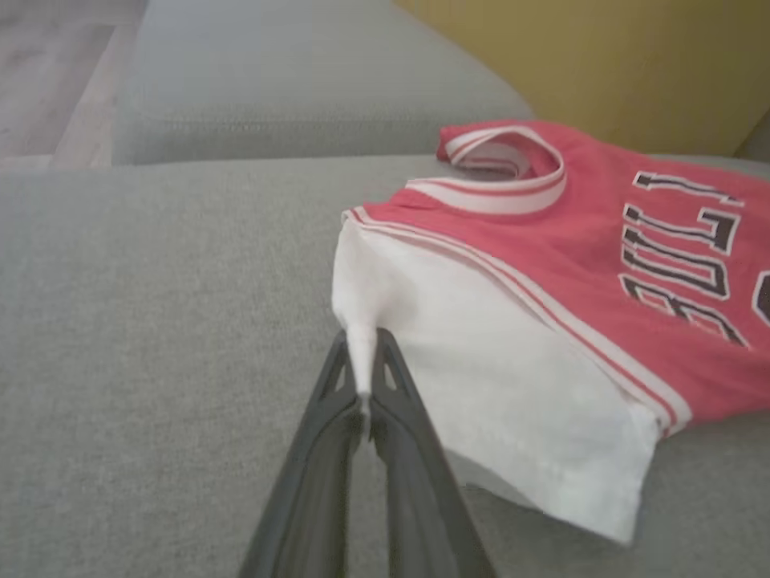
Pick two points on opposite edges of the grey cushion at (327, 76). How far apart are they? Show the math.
Real size ≈ 50.7 cm
Endpoints: (125, 82), (490, 72)
Apparent size = sqrt((490 - 125)^2 + (82 - 72)^2) = 365 px
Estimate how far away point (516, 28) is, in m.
0.615
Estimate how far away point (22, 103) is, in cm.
106.8
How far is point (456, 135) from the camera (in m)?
0.290
